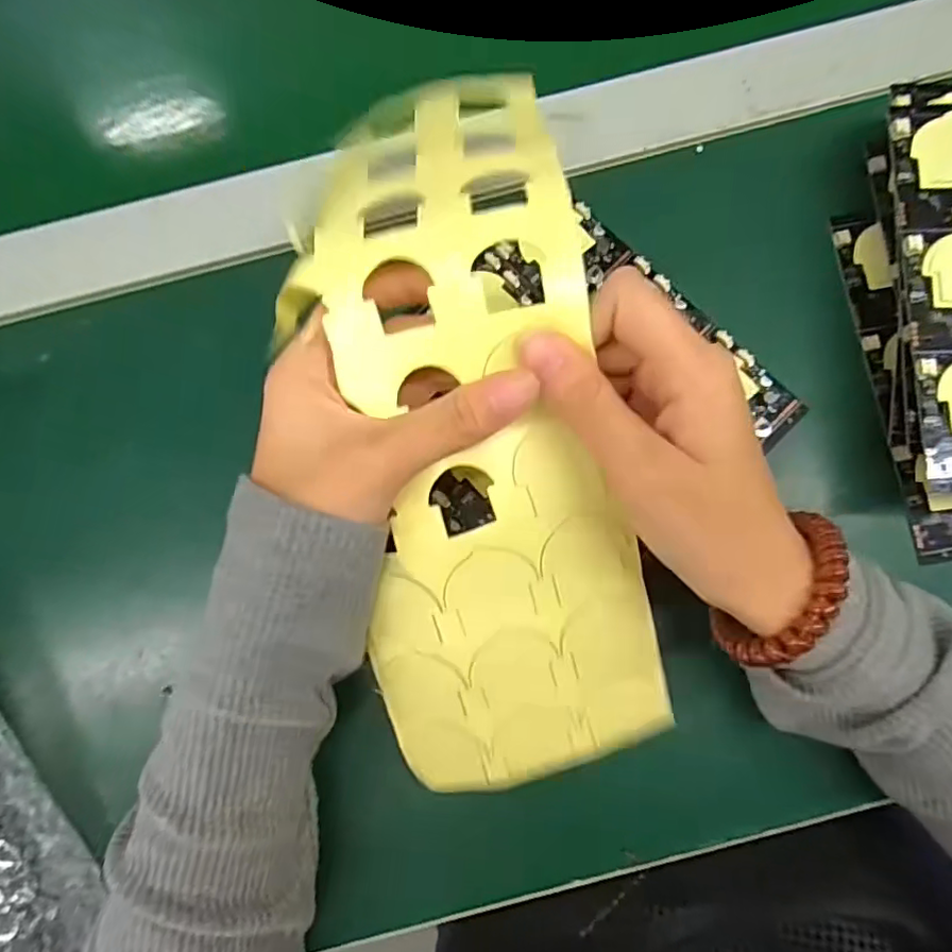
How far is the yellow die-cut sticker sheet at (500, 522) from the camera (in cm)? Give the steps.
Endpoints: (379, 107), (573, 766)
Real size ≈ 24.2 cm
Size in the image = √((573 - 379)² + (766 - 107)²) = 687 px
Focal length ≈ 620 px
Depth = focal length × real size / size in the image = 620 × 24.2 / 687 = 21.8 cm
